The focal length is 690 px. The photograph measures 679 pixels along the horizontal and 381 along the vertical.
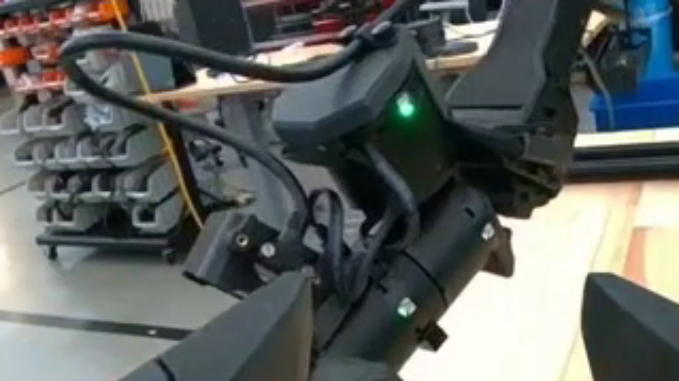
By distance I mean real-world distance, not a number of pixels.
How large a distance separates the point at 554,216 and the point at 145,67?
7.818 ft

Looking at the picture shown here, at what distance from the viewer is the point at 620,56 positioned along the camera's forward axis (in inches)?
93.18

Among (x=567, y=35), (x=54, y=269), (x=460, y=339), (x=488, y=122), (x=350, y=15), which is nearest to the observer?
(x=488, y=122)

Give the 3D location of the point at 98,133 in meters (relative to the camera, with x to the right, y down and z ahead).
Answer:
(-1.071, -0.258, 3.168)

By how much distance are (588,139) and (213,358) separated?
86.9 centimetres

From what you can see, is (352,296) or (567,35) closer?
(352,296)

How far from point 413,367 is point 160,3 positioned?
2.80 m

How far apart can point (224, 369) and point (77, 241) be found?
11.687 ft

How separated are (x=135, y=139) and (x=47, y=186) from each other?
0.67 m

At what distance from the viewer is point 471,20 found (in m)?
2.98

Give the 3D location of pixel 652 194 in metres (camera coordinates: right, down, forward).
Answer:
(0.325, 0.004, 0.692)

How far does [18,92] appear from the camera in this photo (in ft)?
11.03

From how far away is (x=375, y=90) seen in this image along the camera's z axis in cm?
28.1

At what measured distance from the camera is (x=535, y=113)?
0.34m

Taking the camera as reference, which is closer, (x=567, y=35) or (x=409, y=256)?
(x=409, y=256)

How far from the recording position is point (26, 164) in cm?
347.6

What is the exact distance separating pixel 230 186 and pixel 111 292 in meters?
0.91

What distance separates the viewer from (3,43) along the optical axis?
10.822 feet

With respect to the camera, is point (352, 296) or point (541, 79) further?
point (541, 79)

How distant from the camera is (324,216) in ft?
0.96

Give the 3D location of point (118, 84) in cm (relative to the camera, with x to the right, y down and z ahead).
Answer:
(-90.4, -43.8, 289.9)

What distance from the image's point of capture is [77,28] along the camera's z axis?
2956 mm

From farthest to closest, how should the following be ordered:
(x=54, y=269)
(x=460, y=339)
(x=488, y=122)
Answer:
(x=54, y=269), (x=460, y=339), (x=488, y=122)
